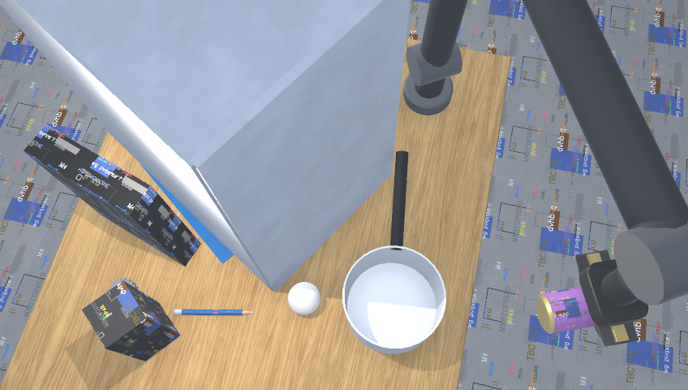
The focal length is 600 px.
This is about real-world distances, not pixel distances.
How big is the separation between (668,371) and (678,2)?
48.42 inches

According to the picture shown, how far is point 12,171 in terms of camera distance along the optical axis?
73.84 inches

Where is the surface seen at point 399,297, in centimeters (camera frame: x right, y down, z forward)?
(9.9, 18.4, 107.7)

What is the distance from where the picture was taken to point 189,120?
595 millimetres

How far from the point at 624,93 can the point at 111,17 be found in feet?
1.755

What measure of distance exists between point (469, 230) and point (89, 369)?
723 millimetres

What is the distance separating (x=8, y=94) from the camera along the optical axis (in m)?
1.977

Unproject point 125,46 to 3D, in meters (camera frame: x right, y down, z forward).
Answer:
(-0.229, -0.155, 0.629)

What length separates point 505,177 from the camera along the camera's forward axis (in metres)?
1.819

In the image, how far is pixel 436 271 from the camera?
1002 millimetres

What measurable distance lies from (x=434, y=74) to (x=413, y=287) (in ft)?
1.267

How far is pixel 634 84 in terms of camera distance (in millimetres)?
1923

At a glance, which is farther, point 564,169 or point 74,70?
point 564,169

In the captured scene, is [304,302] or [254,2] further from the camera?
[304,302]

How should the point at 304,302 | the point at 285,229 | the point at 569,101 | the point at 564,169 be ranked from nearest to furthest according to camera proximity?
the point at 569,101, the point at 285,229, the point at 304,302, the point at 564,169

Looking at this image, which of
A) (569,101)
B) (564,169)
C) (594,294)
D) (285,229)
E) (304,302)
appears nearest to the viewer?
(569,101)

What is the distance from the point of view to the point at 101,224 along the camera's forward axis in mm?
1149

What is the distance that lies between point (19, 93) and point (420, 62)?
4.954 ft

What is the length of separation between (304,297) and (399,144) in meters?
0.366

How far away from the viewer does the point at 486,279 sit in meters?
1.707

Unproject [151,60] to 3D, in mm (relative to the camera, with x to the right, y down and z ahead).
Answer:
(-199, -139, 622)

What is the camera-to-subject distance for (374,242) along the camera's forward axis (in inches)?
44.08
